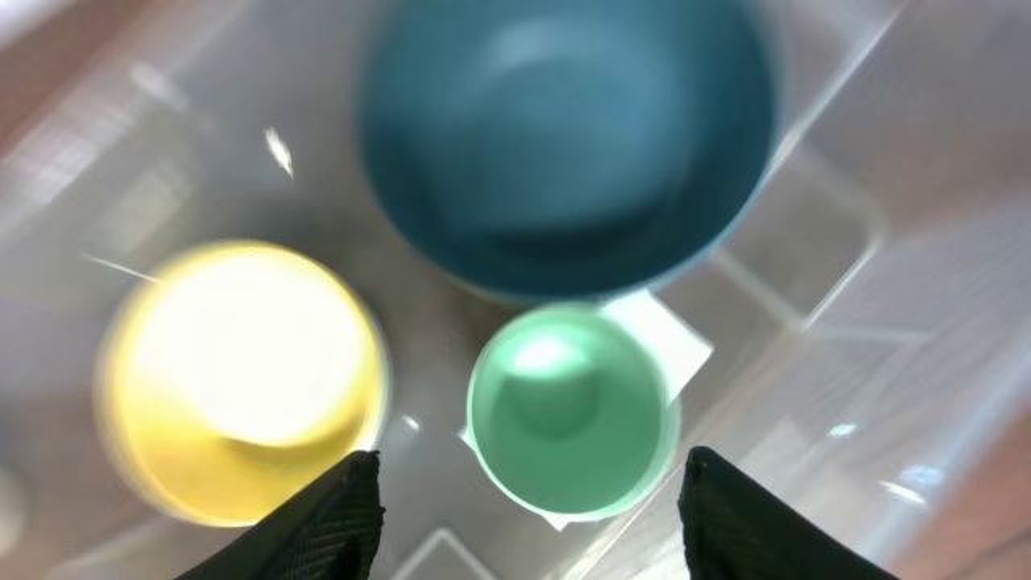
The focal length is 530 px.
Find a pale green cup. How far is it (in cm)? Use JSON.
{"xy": [550, 418], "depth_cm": 25.1}
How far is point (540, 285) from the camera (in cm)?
21.3
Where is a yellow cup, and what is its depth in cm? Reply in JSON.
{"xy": [245, 371], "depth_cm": 27.4}
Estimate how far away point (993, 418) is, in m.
0.272
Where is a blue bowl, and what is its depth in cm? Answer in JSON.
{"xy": [571, 115], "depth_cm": 27.6}
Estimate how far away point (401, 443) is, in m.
0.290
